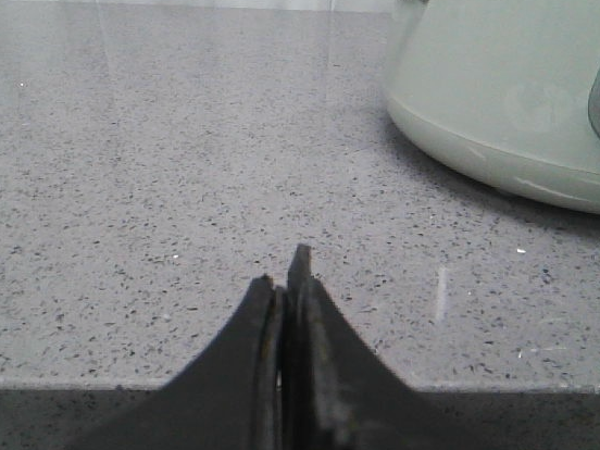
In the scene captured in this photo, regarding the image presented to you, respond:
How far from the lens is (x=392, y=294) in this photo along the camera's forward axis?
22.1cm

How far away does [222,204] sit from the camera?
27.7cm

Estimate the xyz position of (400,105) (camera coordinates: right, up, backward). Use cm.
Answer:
(5.9, 7.0, -30.9)

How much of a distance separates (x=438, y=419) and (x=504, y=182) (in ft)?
0.741

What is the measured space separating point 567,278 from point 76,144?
0.285 metres

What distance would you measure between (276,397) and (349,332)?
0.81 inches

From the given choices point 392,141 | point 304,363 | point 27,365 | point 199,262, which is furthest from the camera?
point 392,141

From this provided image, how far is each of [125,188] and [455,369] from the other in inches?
7.54

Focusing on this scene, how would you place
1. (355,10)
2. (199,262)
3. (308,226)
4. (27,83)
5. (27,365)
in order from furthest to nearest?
1. (355,10)
2. (27,83)
3. (308,226)
4. (199,262)
5. (27,365)

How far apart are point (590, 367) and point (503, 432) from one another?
3.8cm

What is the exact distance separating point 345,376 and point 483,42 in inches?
8.55

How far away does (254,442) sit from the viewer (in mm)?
62

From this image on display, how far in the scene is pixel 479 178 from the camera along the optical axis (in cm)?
28.5

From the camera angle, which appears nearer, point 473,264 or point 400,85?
point 473,264

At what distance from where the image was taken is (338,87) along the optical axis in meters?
0.448

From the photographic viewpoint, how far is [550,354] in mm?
196

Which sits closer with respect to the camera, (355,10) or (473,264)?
(473,264)

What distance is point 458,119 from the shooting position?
0.885 ft

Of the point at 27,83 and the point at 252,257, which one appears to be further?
the point at 27,83

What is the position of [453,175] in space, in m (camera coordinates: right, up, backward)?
(0.090, 0.029, -0.314)

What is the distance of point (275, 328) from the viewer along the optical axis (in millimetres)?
111

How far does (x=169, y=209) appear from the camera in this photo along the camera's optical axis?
27.1 cm

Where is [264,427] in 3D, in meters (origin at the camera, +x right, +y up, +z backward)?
(-0.006, -0.032, -0.086)
